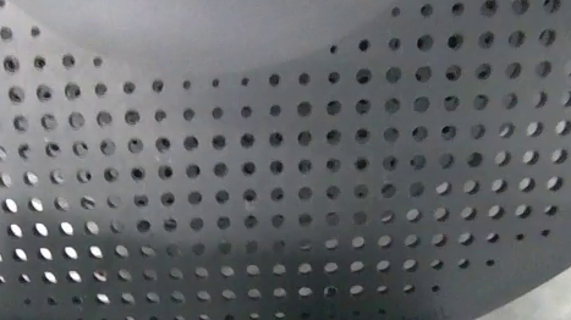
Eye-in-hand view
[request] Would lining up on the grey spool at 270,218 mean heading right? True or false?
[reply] true
